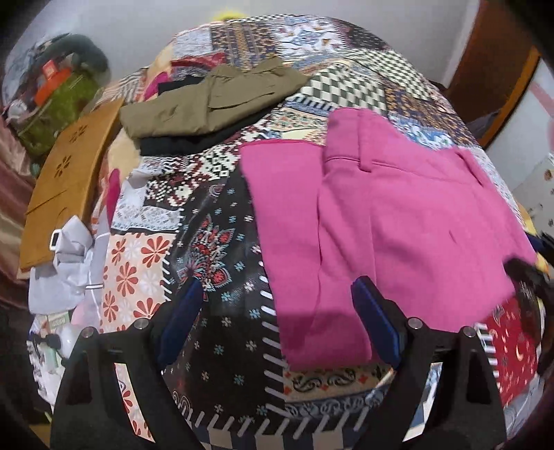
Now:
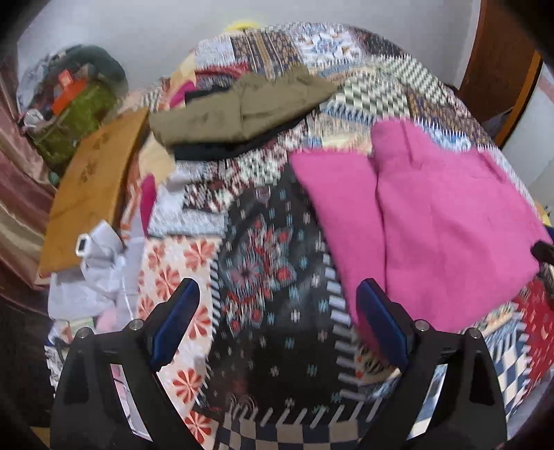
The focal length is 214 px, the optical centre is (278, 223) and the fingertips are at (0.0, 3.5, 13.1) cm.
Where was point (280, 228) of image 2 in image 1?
[223, 227]
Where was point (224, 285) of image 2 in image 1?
[175, 282]
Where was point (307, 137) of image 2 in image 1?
[267, 131]
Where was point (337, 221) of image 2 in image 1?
[272, 222]
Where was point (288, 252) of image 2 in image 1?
[224, 254]
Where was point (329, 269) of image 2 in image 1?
[263, 275]
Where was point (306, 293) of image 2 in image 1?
[239, 299]
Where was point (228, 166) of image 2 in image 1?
[190, 161]
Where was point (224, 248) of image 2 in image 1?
[175, 245]
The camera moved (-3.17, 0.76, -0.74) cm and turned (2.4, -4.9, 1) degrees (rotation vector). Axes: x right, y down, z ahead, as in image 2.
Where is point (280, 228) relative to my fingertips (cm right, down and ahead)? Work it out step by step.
In image 1: (223, 227)
Lens distortion: small
Without the rotation = (223, 227) rotated by (-2.4, 4.9, -1) degrees = (242, 237)
Shift in x = 242 - 280 = -38 px
Pixels from centre = 242 - 278 = -36 px
Depth = (focal length * move right - pixels from centre * move ahead) / shift = (214 * (-3.17) - (-36) * (-0.74)) / (-38) = (-678.38 - 26.64) / (-38) = -705.02 / (-38) = 18.6 cm
Right of the camera = (x - centre x) * depth / focal length = (280 - 278) * 18.6 / 214 = 0.2 cm
Down from the camera = (y - centre y) * depth / focal length = (228 - 223) * 18.6 / 214 = 0.4 cm
Offset = (right, down, depth) - fingertips = (0.2, 0.4, 18.6) - (0.0, 3.5, 13.1) = (0.2, -3.1, 5.5) cm
If I closed now, would that point be between the fingertips? no
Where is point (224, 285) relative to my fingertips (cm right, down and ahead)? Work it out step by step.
In image 1: (175, 282)
Lens distortion: too large to triangulate
Depth by eye ≈ 20.1 cm
Right of the camera ≈ -5.3 cm
Down from the camera ≈ 6.1 cm
Offset = (right, down, depth) - fingertips = (-5.3, 6.1, 20.1) - (0.0, 3.5, 13.1) = (-5.3, 2.6, 7.0) cm
If I closed now, would that point be between the fingertips? no
